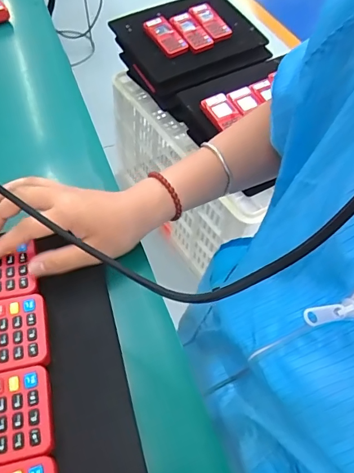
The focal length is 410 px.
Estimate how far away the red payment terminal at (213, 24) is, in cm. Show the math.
Edges: (196, 5), (225, 38)
Real size ~ 11.2 cm
Size in the image = sqrt((225 - 196)**2 + (38 - 5)**2) = 44 px
Distance from the camera = focal length * real size / size in the image = 410 * 11.2 / 44 = 104.4 cm
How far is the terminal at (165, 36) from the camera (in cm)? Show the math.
Edges: (150, 19), (181, 54)
Real size ~ 11.5 cm
Size in the image = sqrt((181 - 150)**2 + (54 - 19)**2) = 47 px
Distance from the camera = focal length * real size / size in the image = 410 * 11.5 / 47 = 100.3 cm
